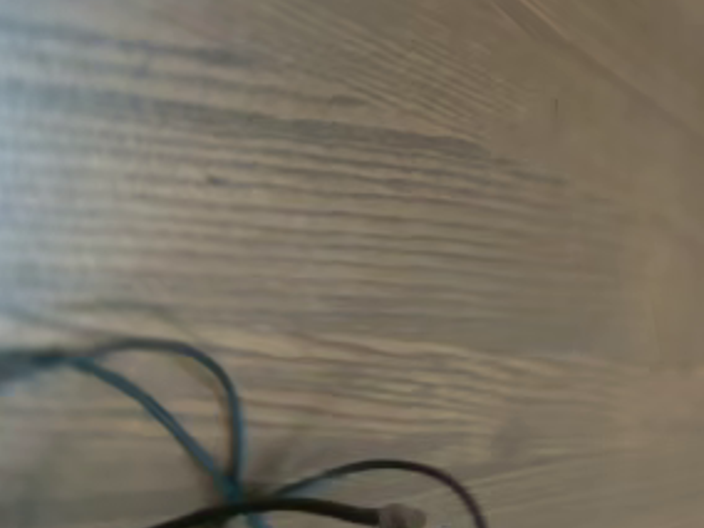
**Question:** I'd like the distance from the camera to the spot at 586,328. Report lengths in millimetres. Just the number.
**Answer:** 574

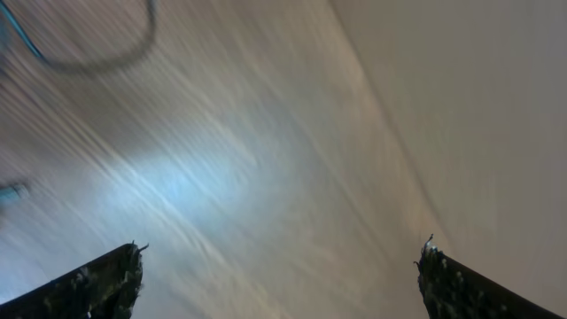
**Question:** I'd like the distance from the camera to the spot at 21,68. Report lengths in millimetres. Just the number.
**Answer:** 273

